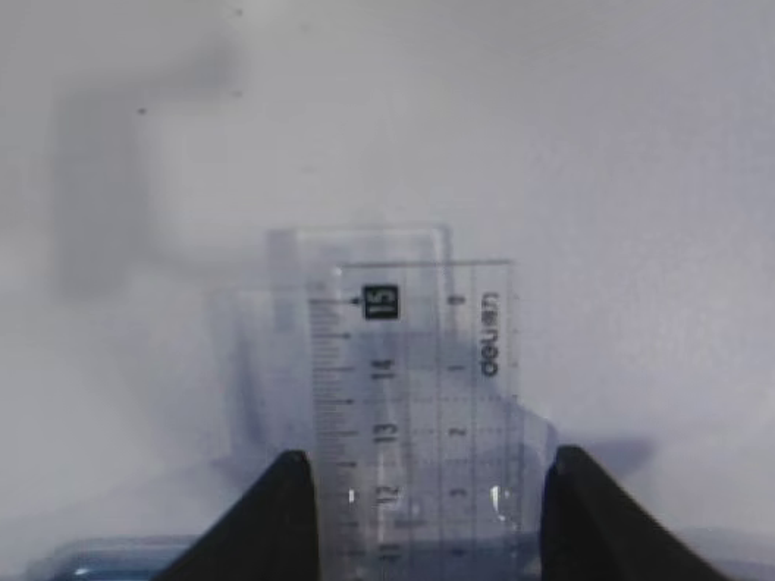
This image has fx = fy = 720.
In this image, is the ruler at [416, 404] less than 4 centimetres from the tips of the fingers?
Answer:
yes
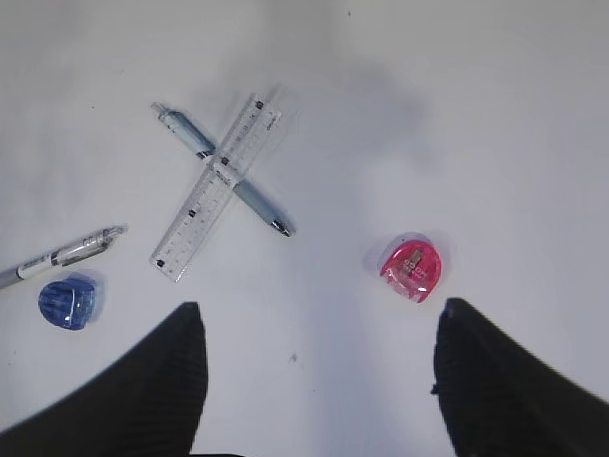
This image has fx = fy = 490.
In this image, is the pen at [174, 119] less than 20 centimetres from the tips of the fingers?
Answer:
no
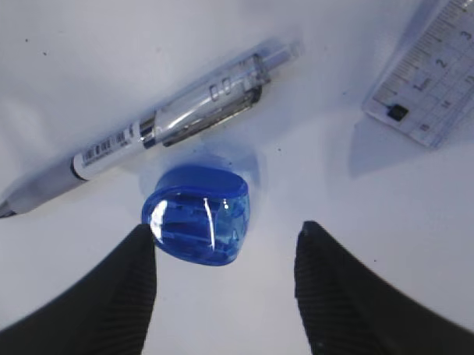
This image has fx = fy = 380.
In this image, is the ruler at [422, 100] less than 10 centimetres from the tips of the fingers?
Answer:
yes
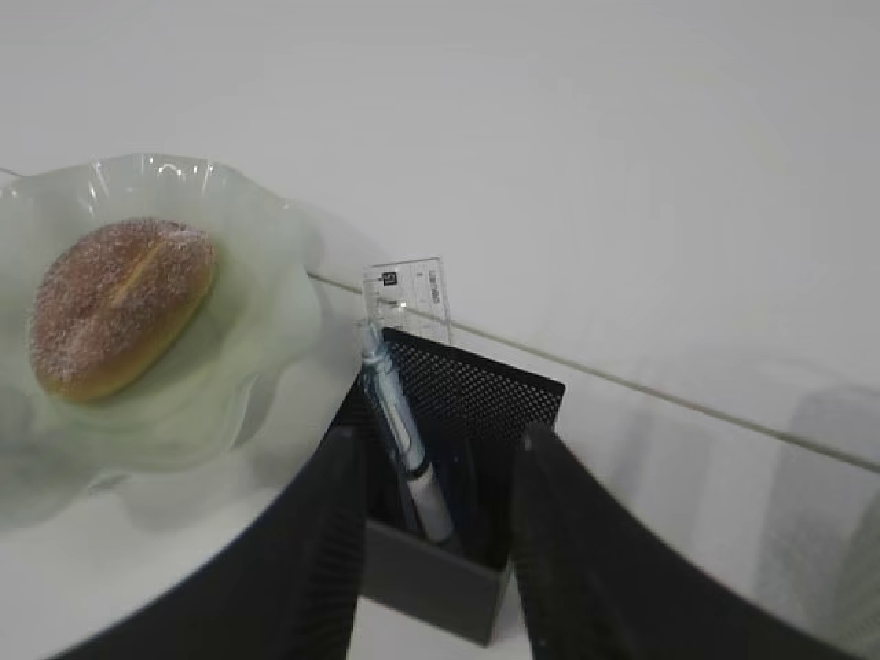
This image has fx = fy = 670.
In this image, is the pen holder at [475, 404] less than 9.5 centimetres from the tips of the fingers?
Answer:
no
